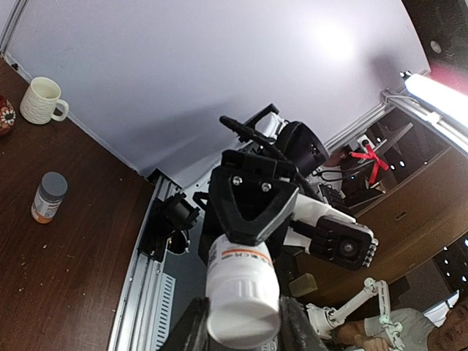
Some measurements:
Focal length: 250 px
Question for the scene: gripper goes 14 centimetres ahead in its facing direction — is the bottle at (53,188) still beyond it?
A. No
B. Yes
B. Yes

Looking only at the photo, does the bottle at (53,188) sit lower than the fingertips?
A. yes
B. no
B. no

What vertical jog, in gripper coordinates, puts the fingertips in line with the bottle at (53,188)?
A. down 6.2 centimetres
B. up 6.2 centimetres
A. down 6.2 centimetres

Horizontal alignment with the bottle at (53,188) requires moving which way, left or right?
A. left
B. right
A. left

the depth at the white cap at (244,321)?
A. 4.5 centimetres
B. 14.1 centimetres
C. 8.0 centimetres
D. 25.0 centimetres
C. 8.0 centimetres

